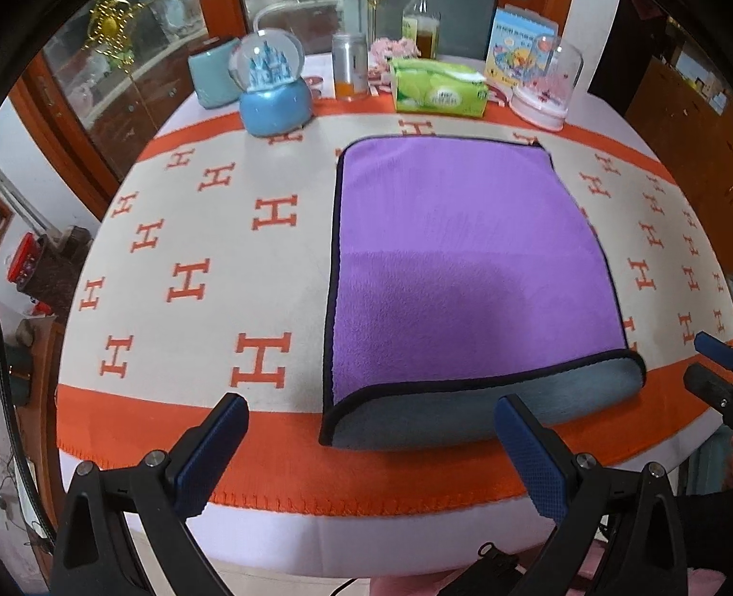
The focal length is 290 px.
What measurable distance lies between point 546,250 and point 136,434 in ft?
1.411

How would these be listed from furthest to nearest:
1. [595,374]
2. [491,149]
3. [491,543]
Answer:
[491,149], [595,374], [491,543]

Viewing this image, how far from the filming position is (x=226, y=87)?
38.3 centimetres

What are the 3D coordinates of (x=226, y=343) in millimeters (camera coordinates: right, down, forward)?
(-116, 37, 222)

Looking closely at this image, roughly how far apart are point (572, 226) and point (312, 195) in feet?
0.950

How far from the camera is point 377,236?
0.846ft

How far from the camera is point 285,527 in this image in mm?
160

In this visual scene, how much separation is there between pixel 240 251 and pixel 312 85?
37.6 cm

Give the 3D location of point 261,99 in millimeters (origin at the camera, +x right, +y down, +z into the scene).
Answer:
(-131, -249, 289)

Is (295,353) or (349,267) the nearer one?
(295,353)

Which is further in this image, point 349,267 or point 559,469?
point 349,267

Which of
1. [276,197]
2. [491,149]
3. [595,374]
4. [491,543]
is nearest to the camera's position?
[491,543]

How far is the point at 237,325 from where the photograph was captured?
22.9 centimetres

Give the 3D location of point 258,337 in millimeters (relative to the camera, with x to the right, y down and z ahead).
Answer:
(-87, 31, 224)

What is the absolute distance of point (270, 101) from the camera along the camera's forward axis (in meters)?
0.293

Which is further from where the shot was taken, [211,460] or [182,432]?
[182,432]

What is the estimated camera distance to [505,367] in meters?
0.205

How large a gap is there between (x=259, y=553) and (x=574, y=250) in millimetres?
403

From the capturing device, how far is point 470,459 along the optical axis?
180 mm

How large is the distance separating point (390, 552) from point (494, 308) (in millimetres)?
209

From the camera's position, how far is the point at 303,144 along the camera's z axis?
13.04 inches

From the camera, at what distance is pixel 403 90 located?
32.9cm
